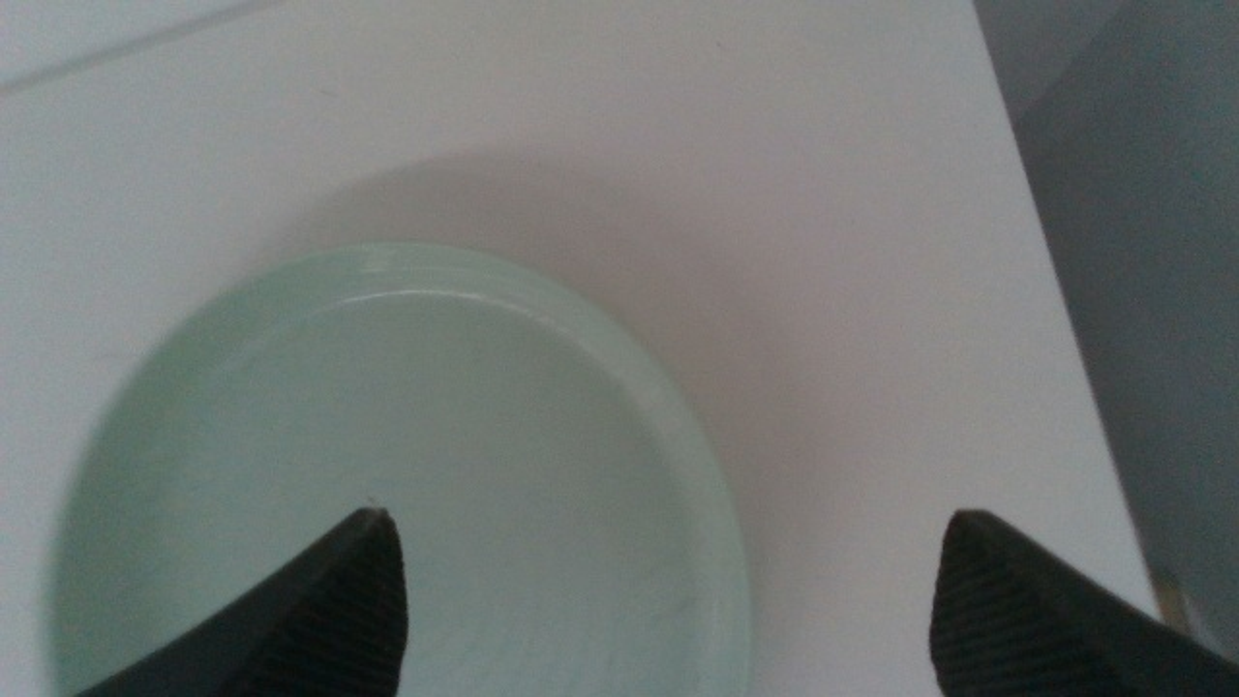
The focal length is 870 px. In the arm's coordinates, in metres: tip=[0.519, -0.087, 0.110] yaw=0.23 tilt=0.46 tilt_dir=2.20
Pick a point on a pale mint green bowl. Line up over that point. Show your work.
Pale mint green bowl: at (401, 378)
Going straight down, the gripper lands at: (725, 501)
Gap right in the picture ≈ -0.086 m
Gap up in the picture ≈ 0.031 m
Picture right, in the arm's axes = (cos(yaw), sin(yaw)) = (cos(0.23), sin(0.23)) = (0.974, 0.228)
Picture up, in the arm's axes = (-sin(yaw), cos(yaw)) = (-0.228, 0.974)
Move = gap right × picture right + gap up × picture up = -0.086 × (0.974, 0.228) + 0.031 × (-0.228, 0.974) = (-0.091, 0.011) m
New position = tip + move = (0.519, -0.087) + (-0.091, 0.011) = (0.428, -0.076) m
Distance to move = √((-0.091)² + 0.011²) = 0.092 m
Lined up to begin with (within 0.02 m)? 0.092 ≥ 0.02, so no
